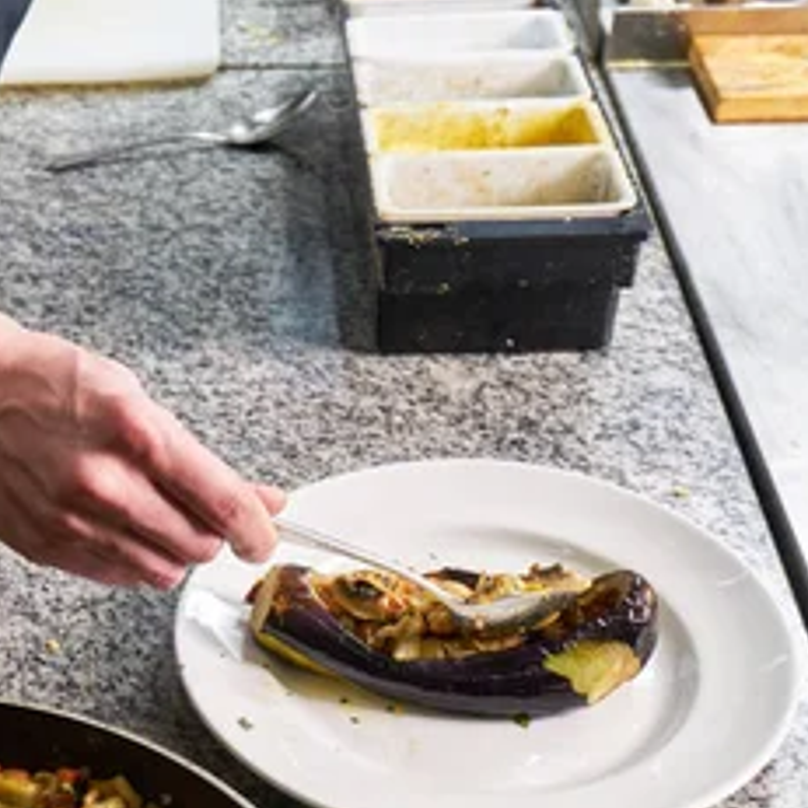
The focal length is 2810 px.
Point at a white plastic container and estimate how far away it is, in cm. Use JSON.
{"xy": [501, 187], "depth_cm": 161.2}
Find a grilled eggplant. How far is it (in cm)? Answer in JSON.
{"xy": [452, 655], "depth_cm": 129.0}
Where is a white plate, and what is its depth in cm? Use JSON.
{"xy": [498, 757], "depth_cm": 126.5}
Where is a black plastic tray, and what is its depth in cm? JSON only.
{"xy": [487, 253], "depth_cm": 154.5}
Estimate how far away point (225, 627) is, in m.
1.337
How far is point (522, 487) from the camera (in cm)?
142.0
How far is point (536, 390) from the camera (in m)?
1.563
